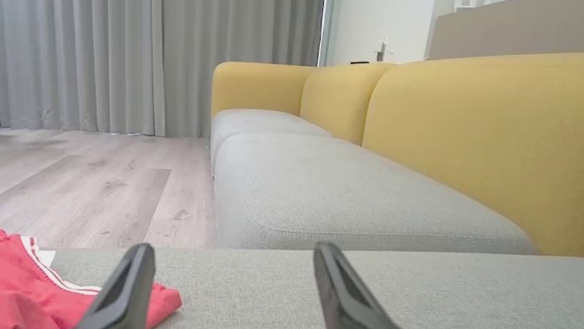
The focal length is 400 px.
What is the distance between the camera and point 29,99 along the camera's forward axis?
131.88 inches

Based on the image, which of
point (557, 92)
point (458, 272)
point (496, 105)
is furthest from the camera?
point (496, 105)

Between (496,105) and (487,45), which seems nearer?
(496,105)

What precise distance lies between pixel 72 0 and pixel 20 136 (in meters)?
1.23

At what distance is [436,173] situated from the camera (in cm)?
122.8

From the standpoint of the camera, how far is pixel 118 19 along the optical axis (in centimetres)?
341.3

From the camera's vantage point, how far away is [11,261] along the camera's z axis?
30.3 cm

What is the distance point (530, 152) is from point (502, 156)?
0.08 metres

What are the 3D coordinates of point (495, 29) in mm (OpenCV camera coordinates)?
(713, -472, 1605)

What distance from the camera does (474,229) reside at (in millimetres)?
775

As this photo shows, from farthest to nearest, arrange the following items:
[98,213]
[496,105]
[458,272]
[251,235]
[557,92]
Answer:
[98,213] > [496,105] > [557,92] > [251,235] > [458,272]

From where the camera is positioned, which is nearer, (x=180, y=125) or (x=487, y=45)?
(x=487, y=45)

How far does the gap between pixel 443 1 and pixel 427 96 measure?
84.2cm

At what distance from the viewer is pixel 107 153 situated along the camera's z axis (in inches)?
105.80

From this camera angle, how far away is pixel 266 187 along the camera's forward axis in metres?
0.87

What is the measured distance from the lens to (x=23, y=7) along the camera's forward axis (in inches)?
127.54

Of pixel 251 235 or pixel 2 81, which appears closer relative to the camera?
pixel 251 235

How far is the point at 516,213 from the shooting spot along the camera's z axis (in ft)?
3.01

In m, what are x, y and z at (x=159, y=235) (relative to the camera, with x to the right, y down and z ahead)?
(-0.491, 0.259, 1.423)

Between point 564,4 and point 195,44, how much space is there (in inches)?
112.92

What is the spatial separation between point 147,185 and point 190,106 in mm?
1776

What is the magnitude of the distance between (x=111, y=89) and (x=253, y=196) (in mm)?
3136

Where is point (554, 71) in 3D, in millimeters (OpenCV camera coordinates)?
(535, -185, 930)
